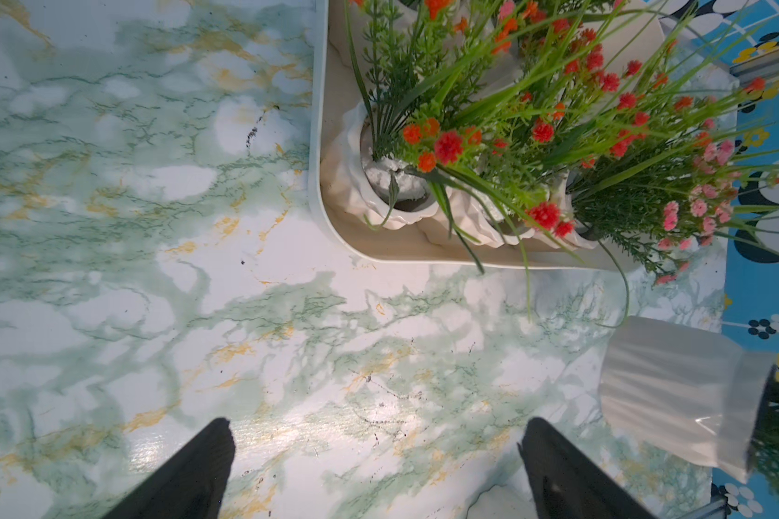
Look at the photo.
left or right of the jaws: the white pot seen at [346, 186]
left
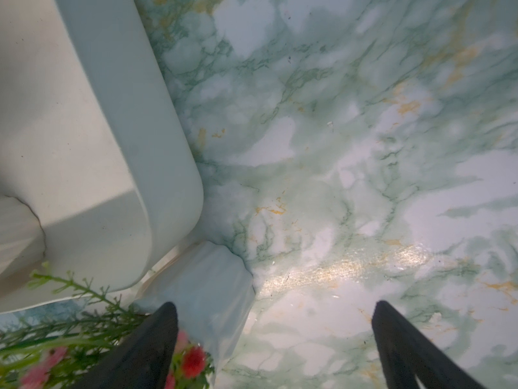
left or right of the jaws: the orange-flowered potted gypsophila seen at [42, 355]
left
